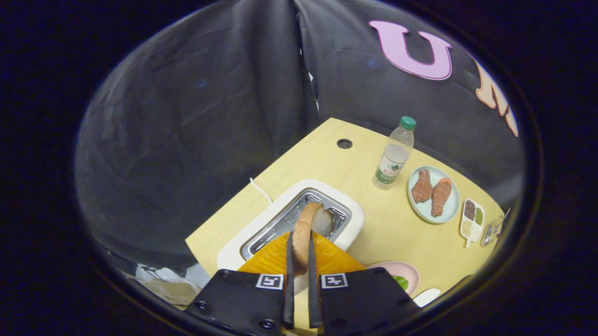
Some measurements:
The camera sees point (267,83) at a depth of 49.3 centimeters.
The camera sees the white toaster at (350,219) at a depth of 17.5 centimeters.
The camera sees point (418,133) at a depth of 47.5 centimeters.
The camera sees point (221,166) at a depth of 54.7 centimeters.
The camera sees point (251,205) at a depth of 38.7 centimeters.
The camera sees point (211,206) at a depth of 58.8 centimeters.
